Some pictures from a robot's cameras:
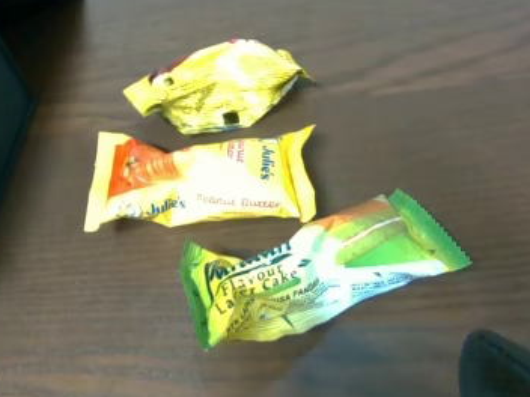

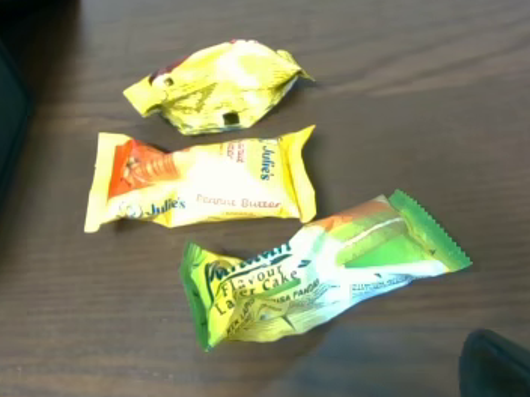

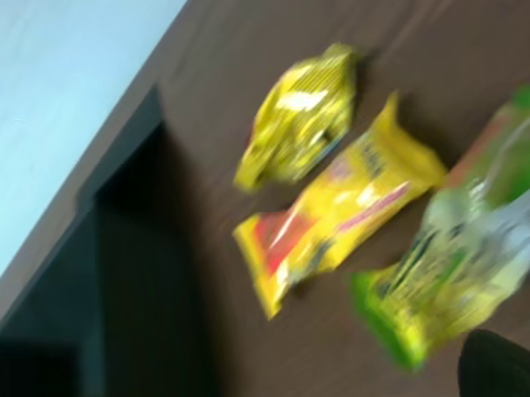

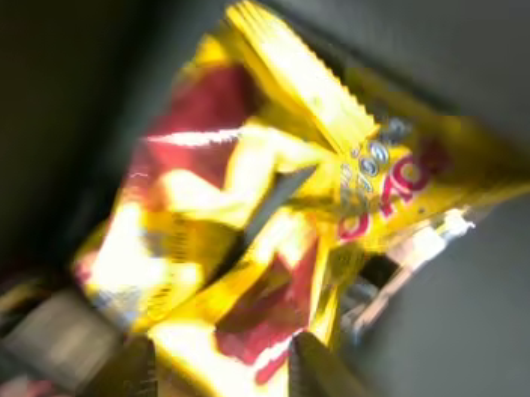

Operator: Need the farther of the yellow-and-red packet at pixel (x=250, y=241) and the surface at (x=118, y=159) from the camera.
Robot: The surface at (x=118, y=159), I'd say.
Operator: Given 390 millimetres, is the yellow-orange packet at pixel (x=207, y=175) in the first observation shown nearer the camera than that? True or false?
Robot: True.
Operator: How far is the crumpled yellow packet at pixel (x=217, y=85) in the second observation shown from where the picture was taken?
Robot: Depth: 291 millimetres.
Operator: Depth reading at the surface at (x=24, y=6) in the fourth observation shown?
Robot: Estimated at 87 millimetres.
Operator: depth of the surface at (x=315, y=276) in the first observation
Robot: The depth is 210 millimetres.
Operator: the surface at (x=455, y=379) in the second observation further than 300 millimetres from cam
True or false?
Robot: False.
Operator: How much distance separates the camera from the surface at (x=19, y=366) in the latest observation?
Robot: Approximately 128 millimetres.
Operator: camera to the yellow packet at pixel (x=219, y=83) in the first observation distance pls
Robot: 292 millimetres from the camera.
